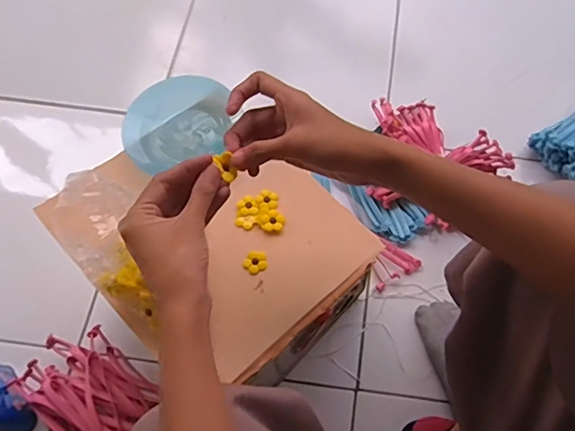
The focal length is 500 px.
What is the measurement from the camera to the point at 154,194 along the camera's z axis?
0.39 meters

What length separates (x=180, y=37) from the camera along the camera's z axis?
0.93 metres

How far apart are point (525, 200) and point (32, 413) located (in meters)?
0.65

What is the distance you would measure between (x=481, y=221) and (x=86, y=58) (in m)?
0.84

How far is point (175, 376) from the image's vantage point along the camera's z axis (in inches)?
13.05

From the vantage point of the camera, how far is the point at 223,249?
0.52 m

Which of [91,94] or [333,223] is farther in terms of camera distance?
[91,94]

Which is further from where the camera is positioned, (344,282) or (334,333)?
(334,333)

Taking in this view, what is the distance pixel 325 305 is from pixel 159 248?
0.19m

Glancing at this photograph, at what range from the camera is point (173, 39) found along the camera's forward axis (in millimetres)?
936

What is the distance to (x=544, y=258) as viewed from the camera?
340mm

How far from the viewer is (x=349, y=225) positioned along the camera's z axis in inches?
20.20

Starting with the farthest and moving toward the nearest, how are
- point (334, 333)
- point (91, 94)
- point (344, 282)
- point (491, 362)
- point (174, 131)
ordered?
point (91, 94) → point (334, 333) → point (174, 131) → point (344, 282) → point (491, 362)

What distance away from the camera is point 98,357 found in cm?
70.2

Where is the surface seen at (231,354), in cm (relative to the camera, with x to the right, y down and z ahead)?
(-5.1, 12.9, 47.2)

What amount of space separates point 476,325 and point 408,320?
0.30 metres

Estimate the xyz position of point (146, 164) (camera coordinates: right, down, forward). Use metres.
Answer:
(-0.149, -0.054, 0.553)

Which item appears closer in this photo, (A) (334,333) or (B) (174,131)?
(B) (174,131)

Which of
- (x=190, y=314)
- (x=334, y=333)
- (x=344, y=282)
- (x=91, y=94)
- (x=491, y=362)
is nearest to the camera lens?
(x=190, y=314)

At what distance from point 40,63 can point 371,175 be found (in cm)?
80.4

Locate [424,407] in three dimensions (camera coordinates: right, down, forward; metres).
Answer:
(0.180, 0.252, 0.647)

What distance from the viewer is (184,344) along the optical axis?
13.40 inches
